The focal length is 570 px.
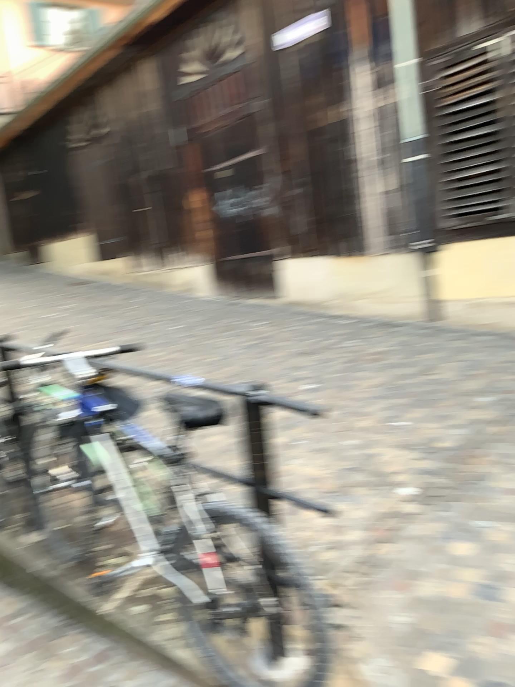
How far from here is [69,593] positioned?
2.42 meters

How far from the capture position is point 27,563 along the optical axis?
2697 mm

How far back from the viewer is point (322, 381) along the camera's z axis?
4891mm

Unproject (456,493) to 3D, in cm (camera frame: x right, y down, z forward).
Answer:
(100, 77, 291)

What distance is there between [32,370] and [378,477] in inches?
74.4

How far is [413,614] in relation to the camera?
2.13 metres

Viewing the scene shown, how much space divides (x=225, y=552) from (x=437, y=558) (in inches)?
37.7

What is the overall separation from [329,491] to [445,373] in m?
2.18

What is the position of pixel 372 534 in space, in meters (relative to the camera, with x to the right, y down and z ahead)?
(0.53, 0.89, 2.66)

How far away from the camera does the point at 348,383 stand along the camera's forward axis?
4.76m

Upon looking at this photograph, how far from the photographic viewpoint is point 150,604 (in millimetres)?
2174

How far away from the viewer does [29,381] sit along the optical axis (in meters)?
2.69

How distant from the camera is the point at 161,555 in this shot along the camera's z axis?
201cm

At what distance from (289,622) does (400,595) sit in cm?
53

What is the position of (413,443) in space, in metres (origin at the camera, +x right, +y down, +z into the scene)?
(0.95, 0.63, 3.54)

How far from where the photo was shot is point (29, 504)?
281cm

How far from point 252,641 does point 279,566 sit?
0.92ft
